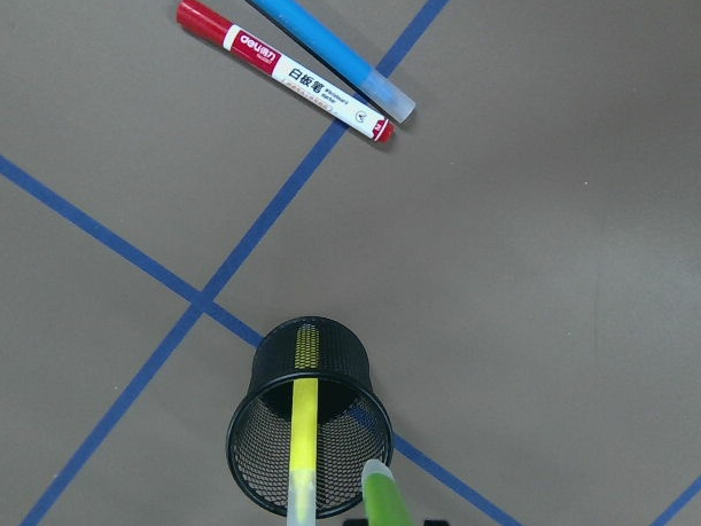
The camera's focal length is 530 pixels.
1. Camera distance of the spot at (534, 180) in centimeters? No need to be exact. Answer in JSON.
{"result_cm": 35}
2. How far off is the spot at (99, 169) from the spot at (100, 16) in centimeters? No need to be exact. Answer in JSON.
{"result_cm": 9}
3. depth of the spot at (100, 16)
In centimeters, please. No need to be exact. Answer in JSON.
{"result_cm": 31}
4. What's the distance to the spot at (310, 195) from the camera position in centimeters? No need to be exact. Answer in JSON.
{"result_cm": 35}
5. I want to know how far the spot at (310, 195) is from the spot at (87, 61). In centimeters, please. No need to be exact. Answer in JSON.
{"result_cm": 16}
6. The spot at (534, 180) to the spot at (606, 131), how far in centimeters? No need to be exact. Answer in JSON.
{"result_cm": 6}
